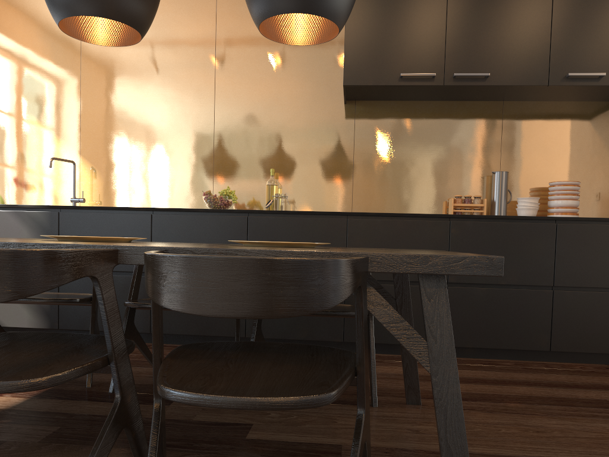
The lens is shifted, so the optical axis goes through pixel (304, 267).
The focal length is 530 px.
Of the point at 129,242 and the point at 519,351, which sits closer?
the point at 129,242

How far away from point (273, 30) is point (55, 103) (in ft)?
9.60

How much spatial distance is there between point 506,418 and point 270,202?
216 centimetres

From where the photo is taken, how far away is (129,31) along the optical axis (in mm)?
2008

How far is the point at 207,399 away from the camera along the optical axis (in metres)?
1.04

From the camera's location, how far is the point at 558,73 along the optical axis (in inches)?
131

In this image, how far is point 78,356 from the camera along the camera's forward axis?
4.29 feet

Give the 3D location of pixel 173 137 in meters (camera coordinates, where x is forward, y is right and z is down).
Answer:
(4.07, -1.01, -1.01)

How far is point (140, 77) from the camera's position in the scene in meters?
4.07

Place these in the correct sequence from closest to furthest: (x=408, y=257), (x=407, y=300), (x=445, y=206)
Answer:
(x=408, y=257), (x=407, y=300), (x=445, y=206)

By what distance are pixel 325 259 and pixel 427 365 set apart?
462mm

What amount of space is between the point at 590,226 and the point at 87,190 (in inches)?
141

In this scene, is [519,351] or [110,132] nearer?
[519,351]

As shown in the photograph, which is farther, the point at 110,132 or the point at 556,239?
the point at 110,132

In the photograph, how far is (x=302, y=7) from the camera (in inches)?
64.3

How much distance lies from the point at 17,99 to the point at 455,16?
11.0 ft

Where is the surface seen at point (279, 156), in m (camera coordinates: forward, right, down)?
(4.00, -0.19, -0.85)

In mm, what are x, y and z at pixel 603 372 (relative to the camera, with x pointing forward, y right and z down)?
(2990, 1703, 595)

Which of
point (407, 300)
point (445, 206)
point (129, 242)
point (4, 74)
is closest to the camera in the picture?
point (129, 242)

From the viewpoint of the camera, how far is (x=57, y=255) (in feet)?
3.62

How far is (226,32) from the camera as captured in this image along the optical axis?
3.99 meters

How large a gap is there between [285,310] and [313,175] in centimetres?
310

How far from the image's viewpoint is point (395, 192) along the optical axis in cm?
393
